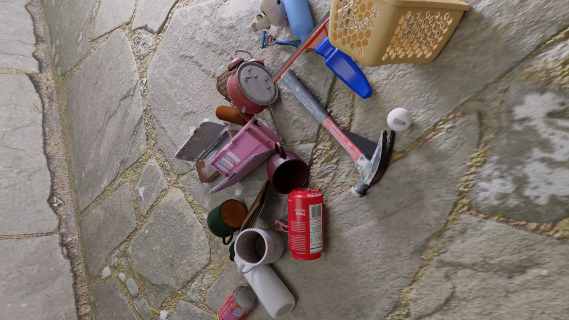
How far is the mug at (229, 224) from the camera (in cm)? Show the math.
Edges: (238, 200), (214, 235)
Physical size across the view ≈ 11.1 cm
Apparent size = sqrt((238 - 214)^2 + (235 - 200)^2) = 42 px
Focal length ≈ 410 px
Depth = focal length * physical size / apparent size = 410 * 11.1 / 42 = 108.4 cm
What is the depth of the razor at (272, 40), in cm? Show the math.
Edges: (260, 38), (301, 42)
Physical size across the view ≈ 9.1 cm
Apparent size = sqrt((301 - 260)^2 + (42 - 38)^2) = 41 px
Depth = focal length * physical size / apparent size = 410 * 9.1 / 41 = 91.0 cm
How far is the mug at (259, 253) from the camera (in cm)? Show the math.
Edges: (234, 250), (283, 250)
Physical size across the view ≈ 11.5 cm
Apparent size = 283 - 234 = 49 px
Depth = focal length * physical size / apparent size = 410 * 11.5 / 49 = 96.2 cm
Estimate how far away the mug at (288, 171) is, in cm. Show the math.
Edges: (268, 158), (305, 184)
Physical size across the view ≈ 9.8 cm
Apparent size = sqrt((305 - 268)^2 + (184 - 158)^2) = 45 px
Depth = focal length * physical size / apparent size = 410 * 9.8 / 45 = 89.3 cm
